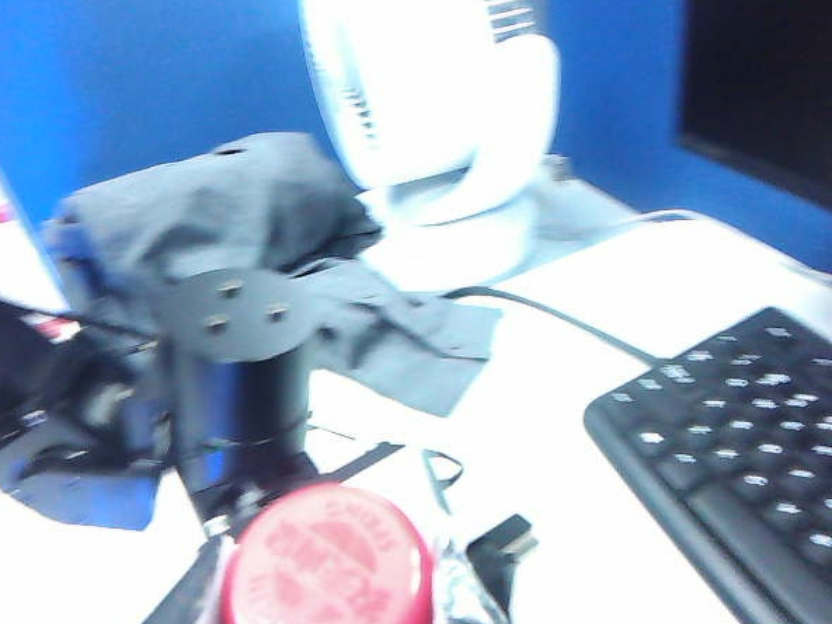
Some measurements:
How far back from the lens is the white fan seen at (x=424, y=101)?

49.1 cm

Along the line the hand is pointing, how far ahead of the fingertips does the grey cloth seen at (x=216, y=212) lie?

37.5 cm

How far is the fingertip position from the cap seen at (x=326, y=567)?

0.8 cm

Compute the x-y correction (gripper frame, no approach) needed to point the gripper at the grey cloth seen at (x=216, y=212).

12.9 cm to the left, then 11.5 cm down

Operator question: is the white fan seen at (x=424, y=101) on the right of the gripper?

Yep

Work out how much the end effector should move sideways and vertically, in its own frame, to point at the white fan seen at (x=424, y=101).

2.6 cm to the right, then 4.8 cm down

